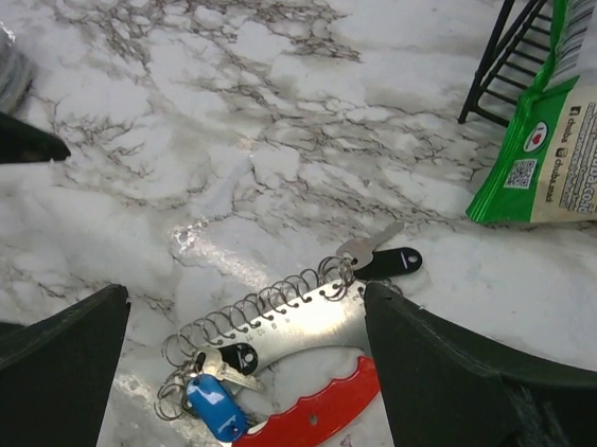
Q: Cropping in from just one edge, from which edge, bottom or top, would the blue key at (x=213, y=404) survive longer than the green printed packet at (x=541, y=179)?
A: Top.
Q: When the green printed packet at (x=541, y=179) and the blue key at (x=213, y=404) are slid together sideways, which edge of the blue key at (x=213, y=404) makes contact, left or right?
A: Right.
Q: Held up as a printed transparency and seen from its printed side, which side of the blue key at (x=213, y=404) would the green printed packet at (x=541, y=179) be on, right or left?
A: Right.
